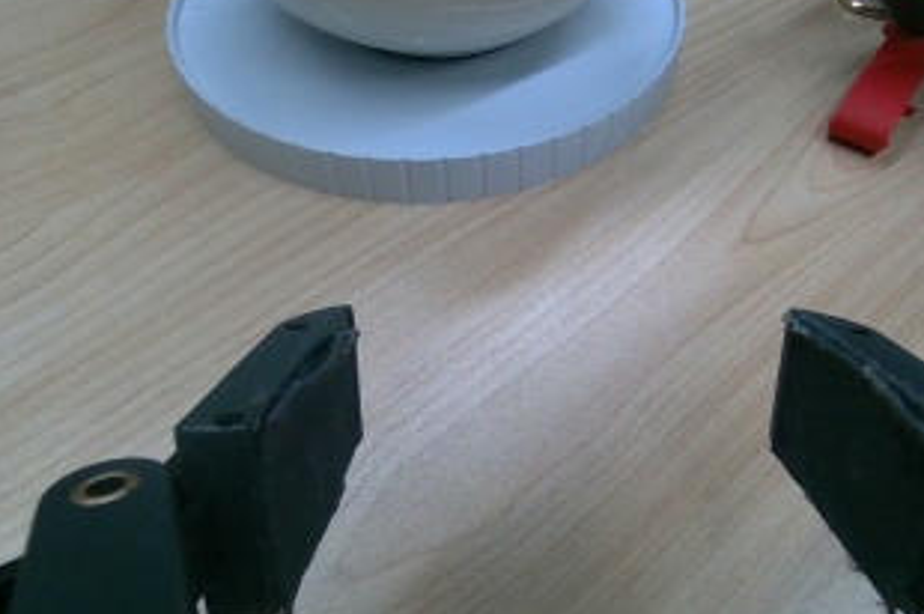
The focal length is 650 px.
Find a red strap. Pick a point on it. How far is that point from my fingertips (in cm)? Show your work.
Where the fingertips would meet: at (562, 356), depth ≈ 11.4 cm
Red strap: at (868, 114), depth ≈ 18.9 cm
Ahead = object depth - fingertip depth = 18.9 - 11.4 = 7.5 cm
Right of the fingertips ≈ 9.7 cm
Down from the fingertips ≈ -6.6 cm
Straight-line distance = sqrt(ahead^2 + right^2 + down^2) = sqrt(7.5^2 + 9.7^2 + (-6.6)^2) = 13.9 cm
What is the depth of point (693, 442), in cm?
14.1
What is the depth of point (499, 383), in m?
0.148
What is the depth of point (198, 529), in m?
0.068
